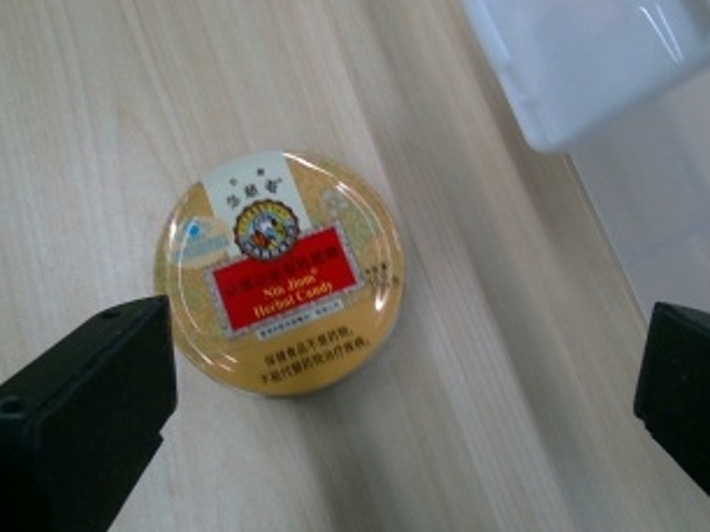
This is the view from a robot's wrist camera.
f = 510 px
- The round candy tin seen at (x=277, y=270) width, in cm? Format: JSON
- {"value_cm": 7}
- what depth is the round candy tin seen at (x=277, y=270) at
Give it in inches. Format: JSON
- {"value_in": 6}
